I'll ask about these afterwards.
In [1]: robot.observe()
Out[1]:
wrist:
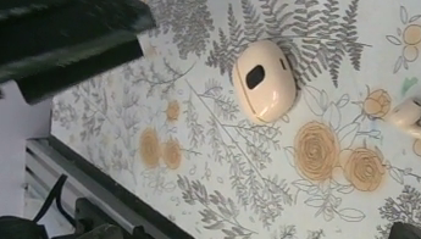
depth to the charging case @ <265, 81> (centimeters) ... 35.2
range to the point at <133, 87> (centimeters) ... 54.1
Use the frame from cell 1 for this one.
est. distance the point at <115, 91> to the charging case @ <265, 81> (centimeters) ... 26.1
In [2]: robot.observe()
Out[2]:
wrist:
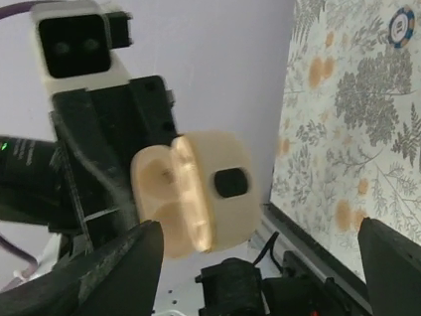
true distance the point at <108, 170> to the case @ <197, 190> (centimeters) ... 7.2
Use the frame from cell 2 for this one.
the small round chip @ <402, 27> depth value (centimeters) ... 41.3
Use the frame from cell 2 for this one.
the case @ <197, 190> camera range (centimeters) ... 18.1
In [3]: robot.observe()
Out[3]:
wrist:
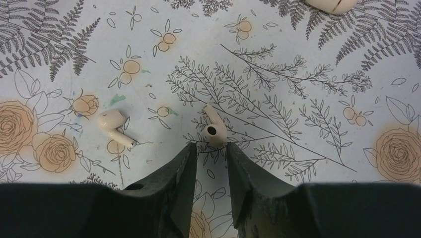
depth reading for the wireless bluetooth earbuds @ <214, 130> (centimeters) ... 15.5
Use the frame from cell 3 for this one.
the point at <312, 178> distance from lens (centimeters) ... 15.5
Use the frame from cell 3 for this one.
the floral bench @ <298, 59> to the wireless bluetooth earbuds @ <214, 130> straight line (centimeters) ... 8.7
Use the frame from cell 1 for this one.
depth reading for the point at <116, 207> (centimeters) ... 56.7
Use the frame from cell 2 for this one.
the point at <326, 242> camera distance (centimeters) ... 54.8
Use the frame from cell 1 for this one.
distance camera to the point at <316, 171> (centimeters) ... 34.2
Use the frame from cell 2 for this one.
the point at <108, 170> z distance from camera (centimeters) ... 23.5
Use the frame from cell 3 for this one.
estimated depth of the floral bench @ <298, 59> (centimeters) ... 16.8
